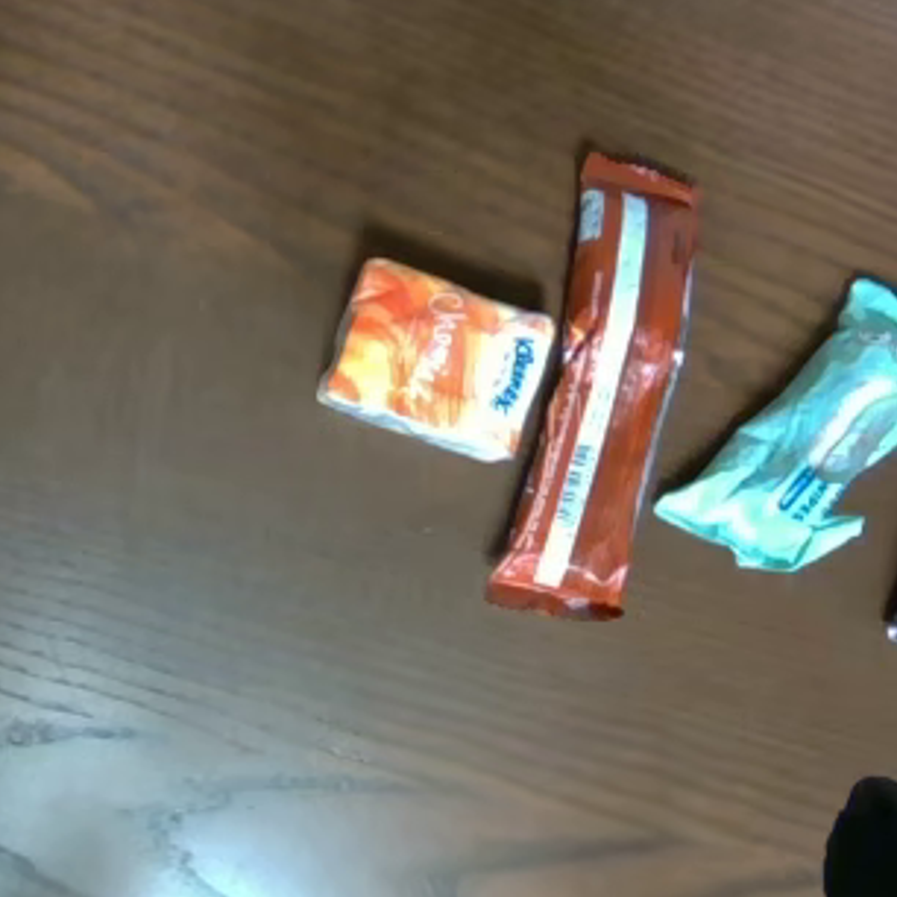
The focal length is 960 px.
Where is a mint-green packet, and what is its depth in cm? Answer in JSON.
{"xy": [895, 385], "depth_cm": 34.4}
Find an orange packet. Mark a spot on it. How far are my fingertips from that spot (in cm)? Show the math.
Where the fingertips would meet: pixel (363, 831), depth ≈ 9.5 cm
Orange packet: pixel (561, 570), depth ≈ 35.0 cm
Ahead = object depth - fingertip depth = 35.0 - 9.5 = 25.5 cm
Right of the fingertips ≈ 7.0 cm
Down from the fingertips ≈ -0.6 cm
Straight-line distance = √(ahead² + right² + down²) = √(25.5² + 7.0² + (-0.6)²) = 26.5 cm
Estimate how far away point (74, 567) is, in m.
0.352
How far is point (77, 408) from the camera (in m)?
0.349
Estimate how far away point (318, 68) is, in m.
0.354
